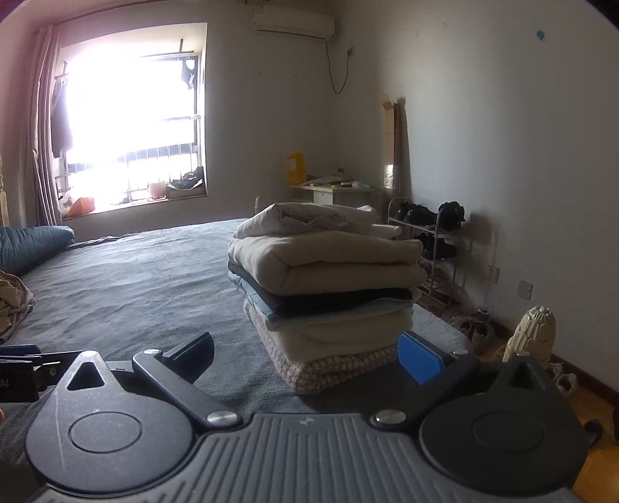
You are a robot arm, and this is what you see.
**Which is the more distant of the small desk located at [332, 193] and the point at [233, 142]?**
the point at [233, 142]

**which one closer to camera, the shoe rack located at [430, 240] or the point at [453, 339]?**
the point at [453, 339]

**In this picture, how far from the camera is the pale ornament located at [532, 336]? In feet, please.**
1.0 ft

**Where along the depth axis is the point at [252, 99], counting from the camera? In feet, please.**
7.0 ft

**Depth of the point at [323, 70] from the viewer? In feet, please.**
7.5 ft

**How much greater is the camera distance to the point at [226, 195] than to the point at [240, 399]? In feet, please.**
6.3 ft

